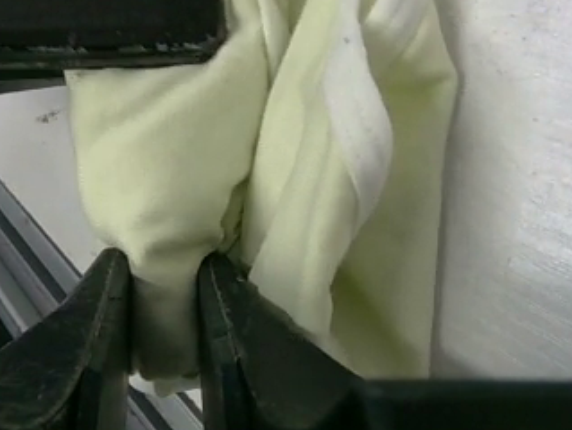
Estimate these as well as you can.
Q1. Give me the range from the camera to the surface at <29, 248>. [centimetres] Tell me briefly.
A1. The distance between the lens and the surface at <29, 248> is 26.8 centimeters.

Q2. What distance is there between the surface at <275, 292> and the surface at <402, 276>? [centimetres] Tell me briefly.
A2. The 3D distance between the surface at <275, 292> and the surface at <402, 276> comes to 2.1 centimeters.

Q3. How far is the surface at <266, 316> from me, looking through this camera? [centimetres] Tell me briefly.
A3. The surface at <266, 316> sits 10.5 centimeters from the camera.

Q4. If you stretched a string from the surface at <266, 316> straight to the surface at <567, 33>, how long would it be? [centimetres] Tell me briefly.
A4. The surface at <266, 316> and the surface at <567, 33> are 5.8 centimeters apart.

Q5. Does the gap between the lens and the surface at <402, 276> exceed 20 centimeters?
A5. no

